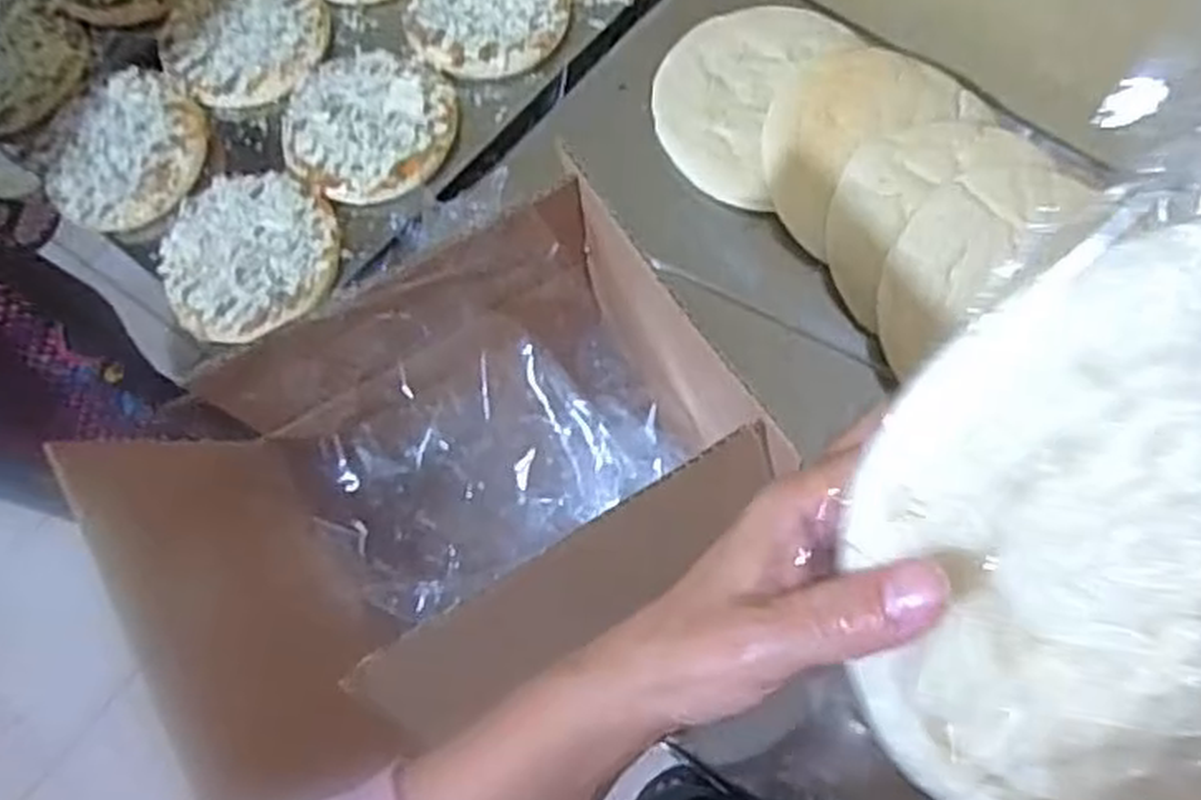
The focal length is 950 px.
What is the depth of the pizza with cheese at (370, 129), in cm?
81.7
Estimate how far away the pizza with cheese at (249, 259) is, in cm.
78.4
